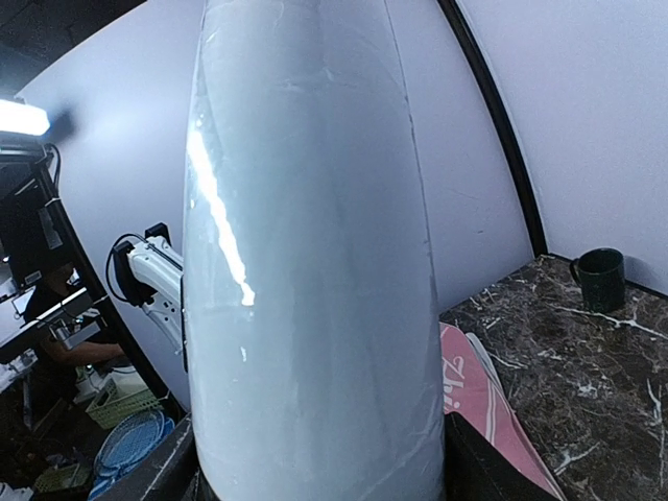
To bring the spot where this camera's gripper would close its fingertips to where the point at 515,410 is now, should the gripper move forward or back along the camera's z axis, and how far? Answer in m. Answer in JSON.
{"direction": "forward", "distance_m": 0.332}

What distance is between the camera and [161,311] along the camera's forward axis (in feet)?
1.828

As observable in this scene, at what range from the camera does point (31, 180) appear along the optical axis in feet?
2.100

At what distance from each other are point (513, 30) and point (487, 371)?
65.0 cm

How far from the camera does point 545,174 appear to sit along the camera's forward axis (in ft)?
2.282

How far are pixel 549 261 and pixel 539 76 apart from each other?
1.377 ft

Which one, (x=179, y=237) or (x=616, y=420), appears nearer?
(x=616, y=420)

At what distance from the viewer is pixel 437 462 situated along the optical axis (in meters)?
0.068

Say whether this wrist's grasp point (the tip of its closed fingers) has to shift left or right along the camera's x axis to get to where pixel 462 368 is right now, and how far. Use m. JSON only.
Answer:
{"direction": "right", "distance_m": 0.231}

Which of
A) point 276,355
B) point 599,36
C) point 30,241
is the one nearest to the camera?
point 276,355

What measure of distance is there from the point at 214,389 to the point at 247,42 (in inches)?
3.06

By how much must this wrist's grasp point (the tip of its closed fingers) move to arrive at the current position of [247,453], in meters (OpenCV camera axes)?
(-0.015, -0.014, -0.034)

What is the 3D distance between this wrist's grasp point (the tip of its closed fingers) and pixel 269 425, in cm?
4.1

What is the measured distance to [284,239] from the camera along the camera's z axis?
65mm

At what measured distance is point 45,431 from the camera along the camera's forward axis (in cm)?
250.2

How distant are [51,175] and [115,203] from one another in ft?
0.615

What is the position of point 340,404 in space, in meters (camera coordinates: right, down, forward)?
(0.003, 0.028, 0.060)

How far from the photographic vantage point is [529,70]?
58.0cm

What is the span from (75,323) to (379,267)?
0.992 meters

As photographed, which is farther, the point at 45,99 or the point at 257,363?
the point at 45,99

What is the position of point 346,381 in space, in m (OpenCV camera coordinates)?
(0.004, 0.023, 0.061)

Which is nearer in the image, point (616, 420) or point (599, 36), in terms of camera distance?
point (616, 420)

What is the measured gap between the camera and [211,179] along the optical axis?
0.071 metres

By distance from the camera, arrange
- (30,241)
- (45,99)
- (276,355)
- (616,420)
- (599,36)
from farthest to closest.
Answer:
(30,241), (45,99), (599,36), (616,420), (276,355)

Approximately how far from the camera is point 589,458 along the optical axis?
0.291m

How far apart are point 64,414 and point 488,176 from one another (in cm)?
440.1

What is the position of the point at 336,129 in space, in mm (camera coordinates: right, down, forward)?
(2, -24, 70)
